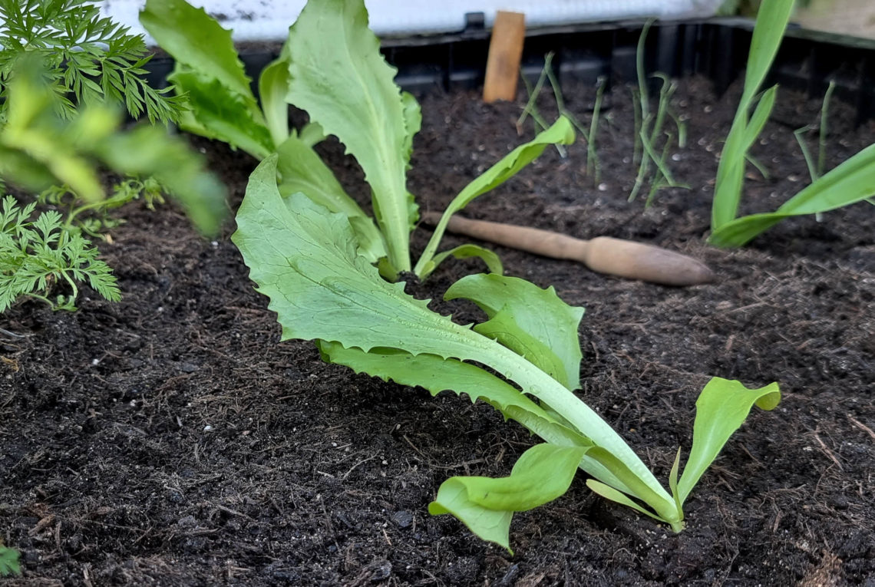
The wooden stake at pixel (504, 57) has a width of 19 mm.
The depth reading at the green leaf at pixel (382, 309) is 373 mm.
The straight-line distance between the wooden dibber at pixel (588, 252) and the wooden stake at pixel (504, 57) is 196 mm.
